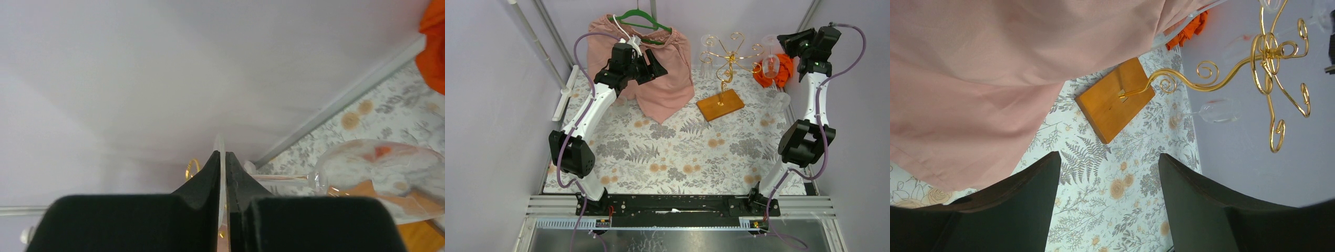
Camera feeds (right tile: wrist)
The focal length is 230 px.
Query: Left/right offset of the rack @ (1268, 52) with respect to the end effector?
Result: right: 0.206 metres
Query: How far is the rack @ (1268, 52) beyond where the jaws currently end, along the gripper axis?
Result: 0.184 metres
